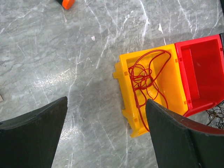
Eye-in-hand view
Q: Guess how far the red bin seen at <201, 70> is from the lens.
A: In this image, the depth of the red bin seen at <201, 70> is roughly 14.0 inches.
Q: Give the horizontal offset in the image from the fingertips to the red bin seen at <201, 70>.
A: The TCP must translate sideways to align with the red bin seen at <201, 70>, by 9.4 inches to the right.
